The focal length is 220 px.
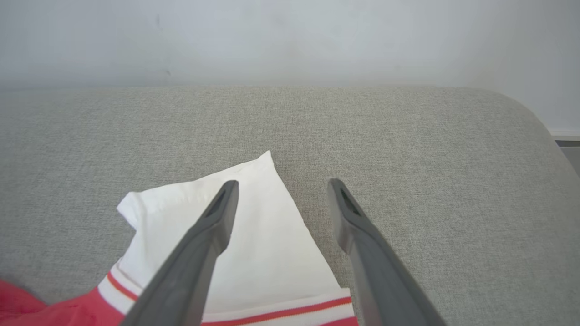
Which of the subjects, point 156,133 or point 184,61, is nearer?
point 156,133

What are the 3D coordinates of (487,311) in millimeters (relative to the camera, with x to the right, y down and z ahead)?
(137, 103, 141)

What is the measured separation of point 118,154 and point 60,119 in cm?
9.9

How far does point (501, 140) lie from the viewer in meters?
0.225

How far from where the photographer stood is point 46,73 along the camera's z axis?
0.402 m

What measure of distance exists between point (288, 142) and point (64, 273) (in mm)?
200

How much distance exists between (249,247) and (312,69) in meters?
0.341

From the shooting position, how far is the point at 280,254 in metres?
0.156

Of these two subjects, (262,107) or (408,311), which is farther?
(262,107)

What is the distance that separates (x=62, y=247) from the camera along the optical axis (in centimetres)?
16.1

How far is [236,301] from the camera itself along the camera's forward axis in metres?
0.137

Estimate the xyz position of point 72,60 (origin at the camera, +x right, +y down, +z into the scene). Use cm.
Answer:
(-37.6, -17.8, 38.6)

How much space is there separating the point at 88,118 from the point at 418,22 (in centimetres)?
44.5

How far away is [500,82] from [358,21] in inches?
12.29

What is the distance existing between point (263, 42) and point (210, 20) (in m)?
0.082

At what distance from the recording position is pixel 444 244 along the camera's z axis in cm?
16.4

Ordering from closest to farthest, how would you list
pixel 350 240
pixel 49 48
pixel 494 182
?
pixel 350 240
pixel 494 182
pixel 49 48

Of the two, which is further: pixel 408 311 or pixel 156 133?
pixel 156 133

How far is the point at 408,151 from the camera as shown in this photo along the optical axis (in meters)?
0.208

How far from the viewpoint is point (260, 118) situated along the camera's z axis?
0.758 feet

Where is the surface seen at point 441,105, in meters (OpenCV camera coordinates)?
(0.167, -0.063, 0.248)

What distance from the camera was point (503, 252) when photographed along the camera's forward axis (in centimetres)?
16.2

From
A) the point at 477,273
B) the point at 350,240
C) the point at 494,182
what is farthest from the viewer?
the point at 494,182
